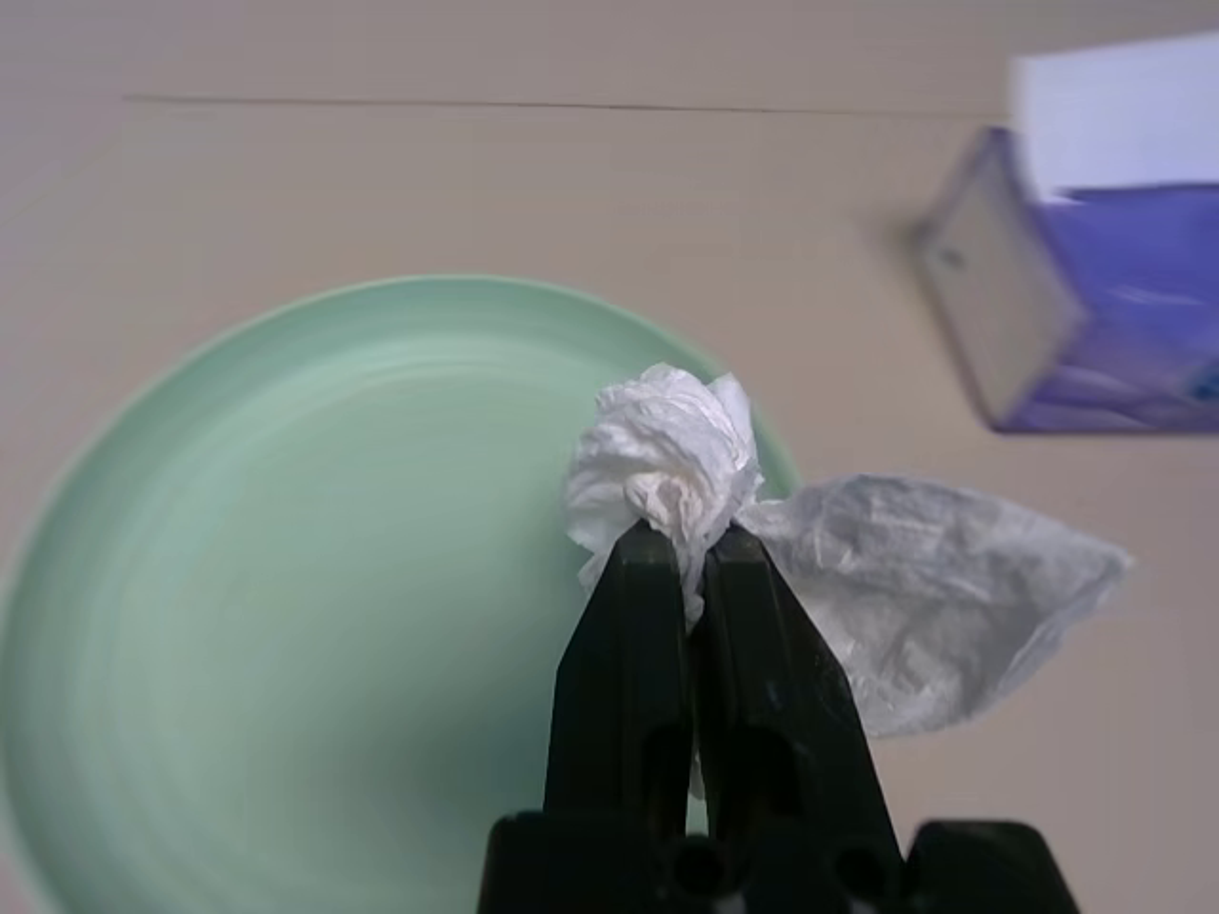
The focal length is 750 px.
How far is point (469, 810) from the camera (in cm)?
17.1
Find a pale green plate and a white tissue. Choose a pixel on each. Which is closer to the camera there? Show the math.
Pale green plate: at (298, 600), depth ≈ 19.6 cm
White tissue: at (941, 591), depth ≈ 11.4 cm
Depths: 11.4 < 19.6
Answer: white tissue
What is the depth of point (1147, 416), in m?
0.242
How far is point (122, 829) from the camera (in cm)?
15.2
